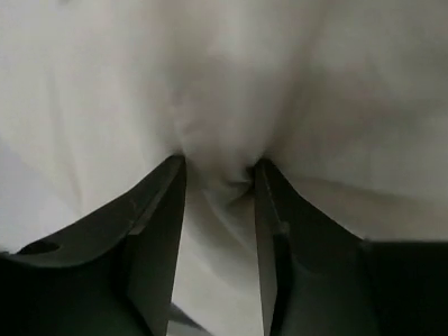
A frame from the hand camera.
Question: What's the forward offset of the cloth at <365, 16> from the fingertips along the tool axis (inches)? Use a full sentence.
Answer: Measured along the approach axis, the fingertips are short of the cloth at <365, 16> by 0.3 inches.

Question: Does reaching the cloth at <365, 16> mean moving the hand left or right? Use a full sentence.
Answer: Compared with the jaws, the cloth at <365, 16> is off to the right.

